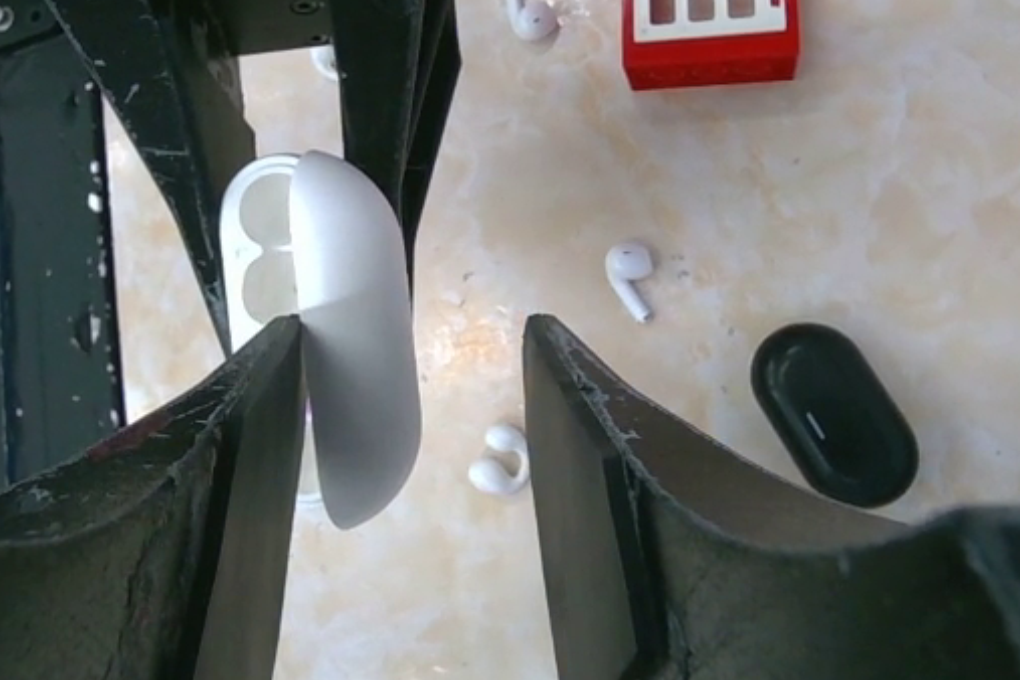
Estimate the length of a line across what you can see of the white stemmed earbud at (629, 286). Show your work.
Actual size ≈ 2.7 cm
Edges: (629, 242), (629, 310)
Size in the image = 310 − 242 = 68 px
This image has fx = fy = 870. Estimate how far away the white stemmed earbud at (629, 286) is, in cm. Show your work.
Depth = focal length × actual size / size in the image = 870 × 2.7 / 68 = 34.5 cm
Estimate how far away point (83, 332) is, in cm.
42.6
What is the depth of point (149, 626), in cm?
6.4
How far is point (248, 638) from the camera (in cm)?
10.0
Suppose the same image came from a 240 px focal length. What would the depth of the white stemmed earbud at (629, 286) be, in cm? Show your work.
Depth = focal length × actual size / size in the image = 240 × 2.7 / 68 = 9.5 cm
